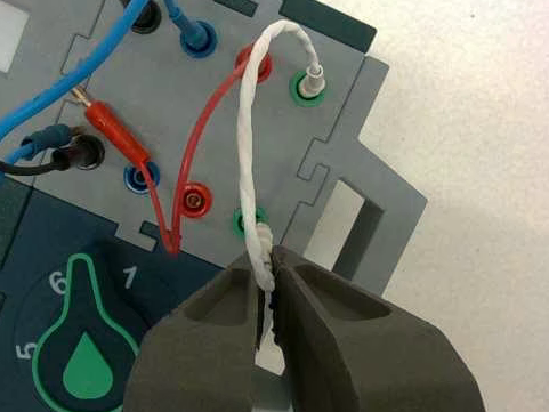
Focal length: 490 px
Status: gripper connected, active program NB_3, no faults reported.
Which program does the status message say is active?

The active program is NB_3.

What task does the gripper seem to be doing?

Plugging in or unplugging a cable

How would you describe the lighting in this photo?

Bright and fairly even

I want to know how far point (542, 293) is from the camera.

30.2 centimeters or so.

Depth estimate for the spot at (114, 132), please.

The camera is 17.4 centimeters from the spot at (114, 132).

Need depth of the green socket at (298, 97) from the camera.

It's about 18.5 centimeters away.

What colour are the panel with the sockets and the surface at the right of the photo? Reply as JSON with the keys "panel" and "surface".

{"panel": "grey", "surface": "off-white"}

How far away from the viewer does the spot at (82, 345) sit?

Roughly 17.5 centimeters.

